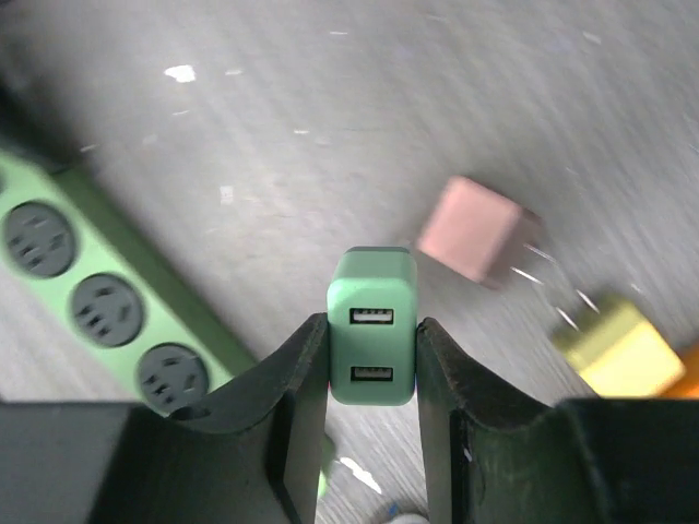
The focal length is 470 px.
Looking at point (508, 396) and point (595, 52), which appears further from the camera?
point (595, 52)

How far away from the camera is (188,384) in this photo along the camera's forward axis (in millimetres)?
230

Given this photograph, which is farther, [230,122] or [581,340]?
[230,122]

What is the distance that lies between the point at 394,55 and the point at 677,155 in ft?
0.49

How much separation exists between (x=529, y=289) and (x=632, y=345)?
5.4cm

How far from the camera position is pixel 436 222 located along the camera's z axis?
0.21 meters

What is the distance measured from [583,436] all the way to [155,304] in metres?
0.23

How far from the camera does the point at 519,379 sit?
0.24m

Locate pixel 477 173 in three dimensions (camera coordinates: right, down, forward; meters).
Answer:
(0.065, -0.045, 0.234)

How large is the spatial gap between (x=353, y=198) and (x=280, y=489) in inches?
7.45

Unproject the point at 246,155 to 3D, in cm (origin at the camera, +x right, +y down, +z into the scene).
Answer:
(-5.2, -5.4, 24.6)

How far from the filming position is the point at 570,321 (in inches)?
9.38

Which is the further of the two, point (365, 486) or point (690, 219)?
point (365, 486)

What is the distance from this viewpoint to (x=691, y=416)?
0.03 m

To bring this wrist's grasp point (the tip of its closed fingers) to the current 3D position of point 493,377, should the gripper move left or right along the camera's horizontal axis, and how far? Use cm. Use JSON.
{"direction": "right", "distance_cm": 2.1}

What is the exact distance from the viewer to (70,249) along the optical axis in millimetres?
228

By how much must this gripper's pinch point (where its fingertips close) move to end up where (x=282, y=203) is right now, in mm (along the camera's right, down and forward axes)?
(-41, -50, 98)

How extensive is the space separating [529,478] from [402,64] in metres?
0.23

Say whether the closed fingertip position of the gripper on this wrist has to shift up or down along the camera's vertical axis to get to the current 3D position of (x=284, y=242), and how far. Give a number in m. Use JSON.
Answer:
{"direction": "up", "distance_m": 0.030}

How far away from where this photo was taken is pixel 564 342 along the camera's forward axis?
0.23 meters

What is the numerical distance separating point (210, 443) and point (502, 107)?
226mm

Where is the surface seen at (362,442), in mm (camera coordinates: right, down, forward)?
(7, 100, 259)

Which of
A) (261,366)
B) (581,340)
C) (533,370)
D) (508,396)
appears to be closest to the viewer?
(508,396)

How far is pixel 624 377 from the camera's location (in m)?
0.21

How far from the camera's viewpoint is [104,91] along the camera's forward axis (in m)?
0.25

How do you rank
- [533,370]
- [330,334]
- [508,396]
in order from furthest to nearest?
[533,370] → [330,334] → [508,396]

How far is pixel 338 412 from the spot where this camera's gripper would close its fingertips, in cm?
12.7
